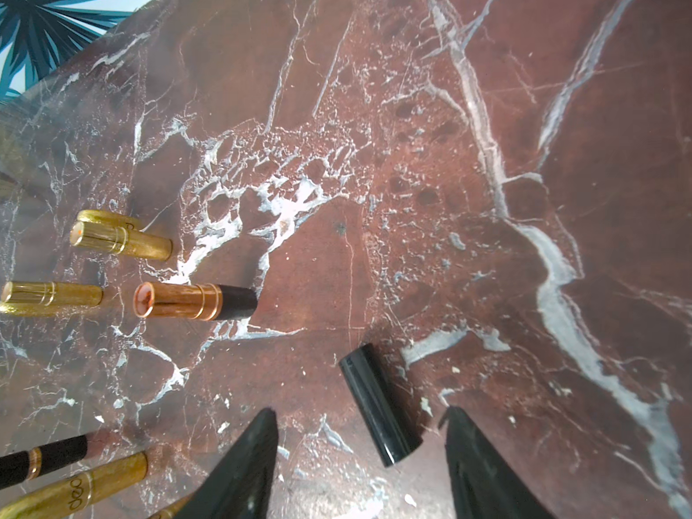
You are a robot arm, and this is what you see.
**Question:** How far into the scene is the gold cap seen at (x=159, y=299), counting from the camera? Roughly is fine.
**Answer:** I'd say 14 cm.

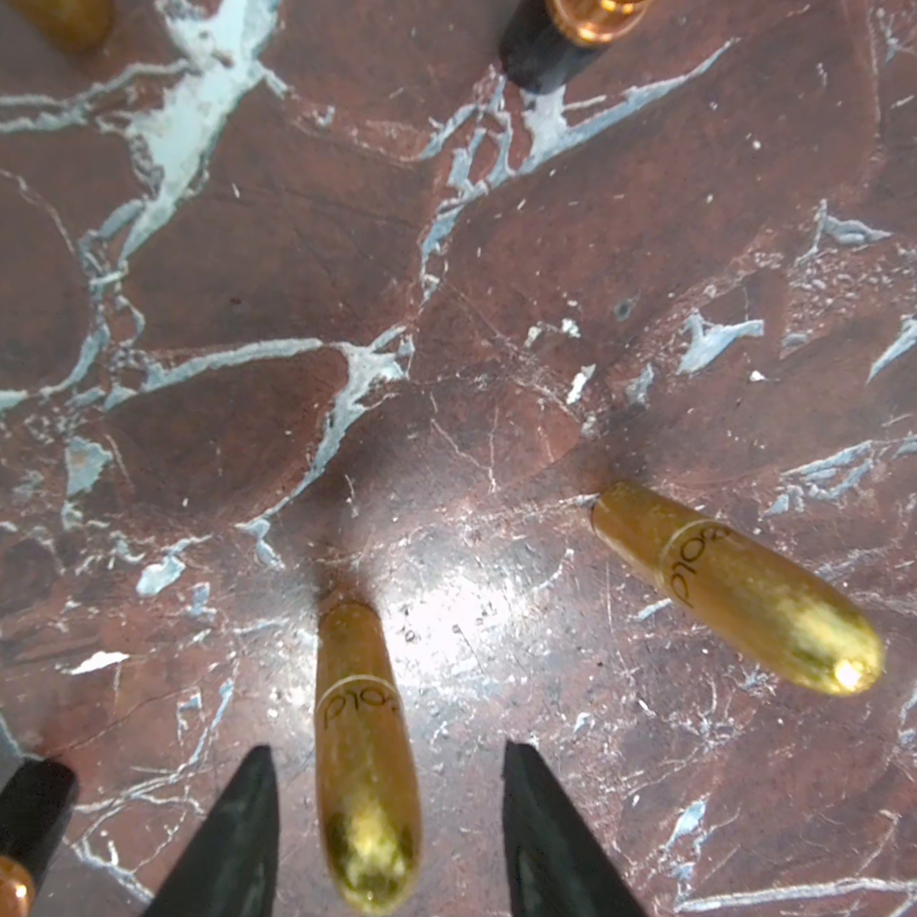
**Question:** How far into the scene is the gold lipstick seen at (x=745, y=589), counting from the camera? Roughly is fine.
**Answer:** I'd say 11 cm.

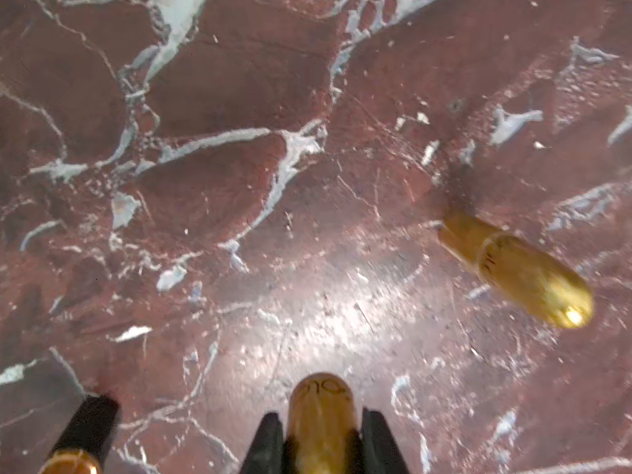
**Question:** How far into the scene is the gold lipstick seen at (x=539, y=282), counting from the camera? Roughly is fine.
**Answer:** I'd say 12 cm.

